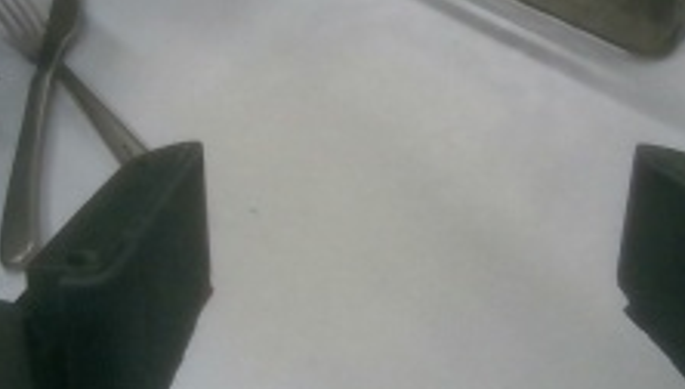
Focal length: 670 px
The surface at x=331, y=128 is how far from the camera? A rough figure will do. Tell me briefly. 28 centimetres.
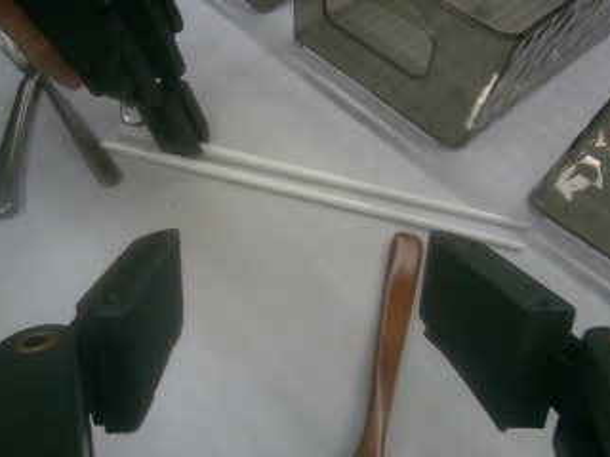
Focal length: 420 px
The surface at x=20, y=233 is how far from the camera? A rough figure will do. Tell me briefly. 22 centimetres.
